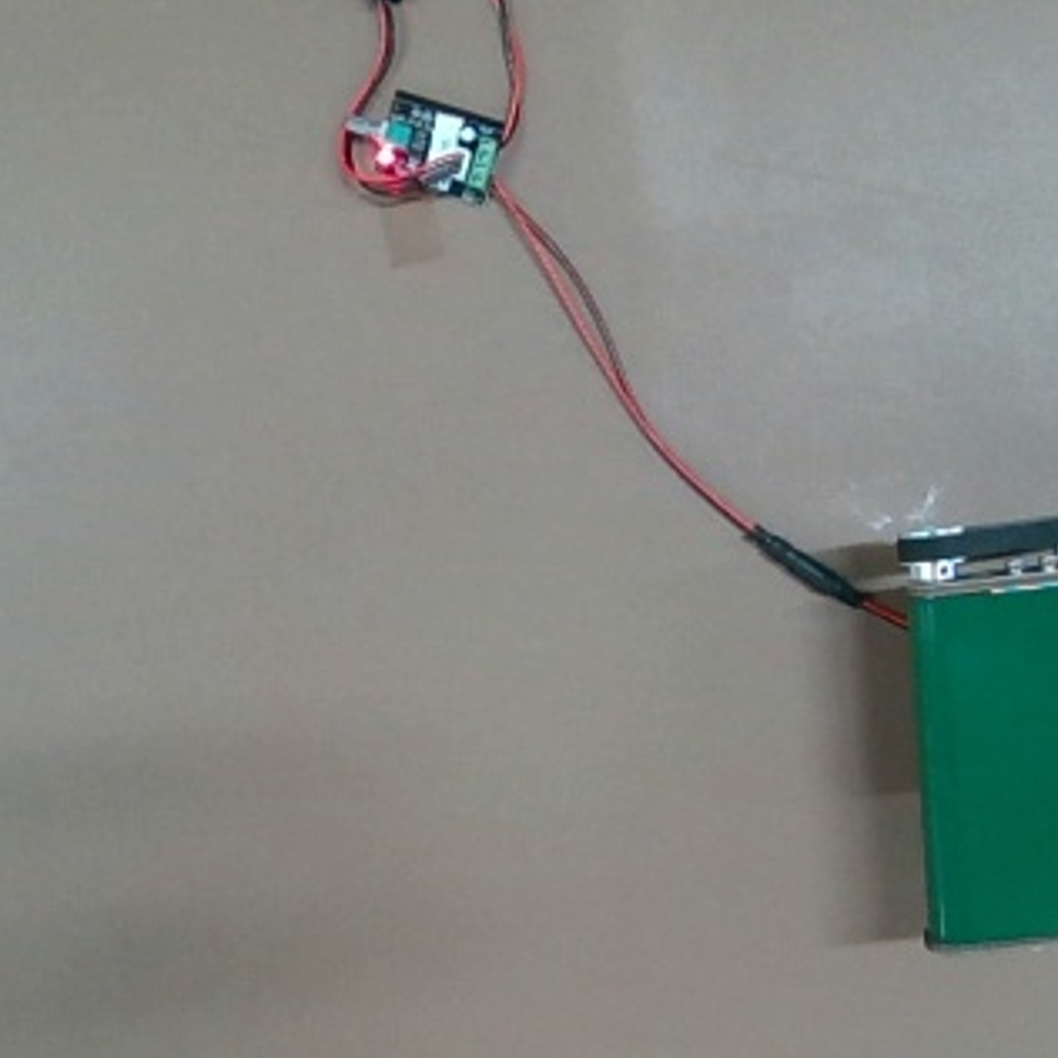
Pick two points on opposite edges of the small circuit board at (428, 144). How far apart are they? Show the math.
Physical span ~ 4.9 cm
Edge pixels: (386, 131), (495, 165)
Span in the image = sqrt((495 - 386)**2 + (165 - 131)**2) = 114 px
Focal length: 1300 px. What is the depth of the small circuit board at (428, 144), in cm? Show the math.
Distance = focal length * physical span / span in the image = 1300 * 4.9 / 114 = 55.9 cm
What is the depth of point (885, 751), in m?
0.605
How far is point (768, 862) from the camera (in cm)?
61.4
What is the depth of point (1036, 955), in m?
0.622
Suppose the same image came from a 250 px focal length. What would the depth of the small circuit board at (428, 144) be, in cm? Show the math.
Distance = focal length * physical span / span in the image = 250 * 4.9 / 114 = 10.7 cm
